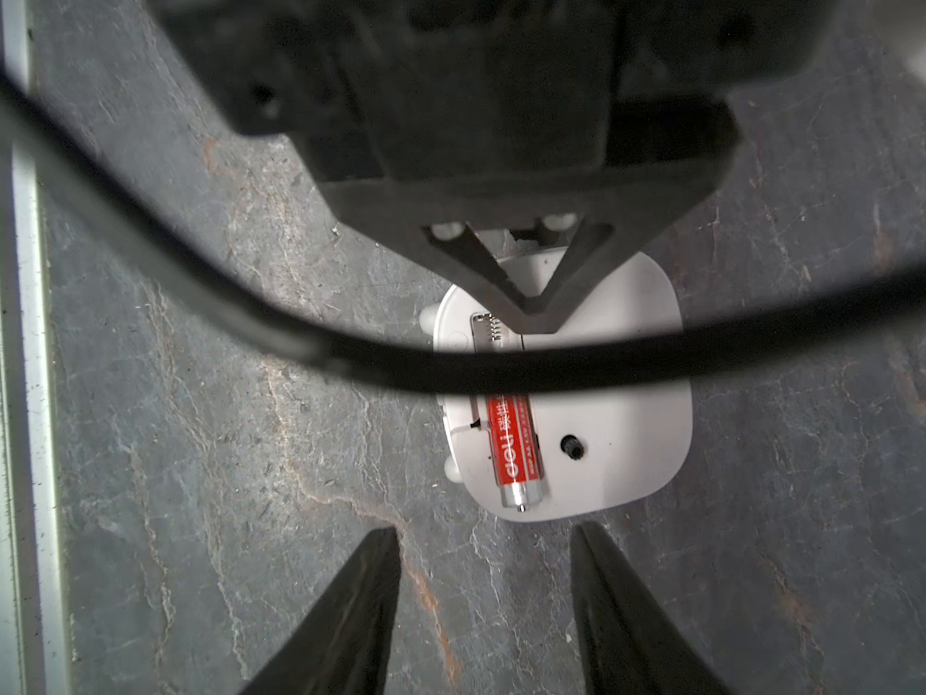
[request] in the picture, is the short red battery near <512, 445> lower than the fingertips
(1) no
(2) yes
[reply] 1
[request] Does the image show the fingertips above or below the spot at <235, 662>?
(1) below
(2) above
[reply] 2
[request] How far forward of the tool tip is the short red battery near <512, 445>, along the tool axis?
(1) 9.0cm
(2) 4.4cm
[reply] 2
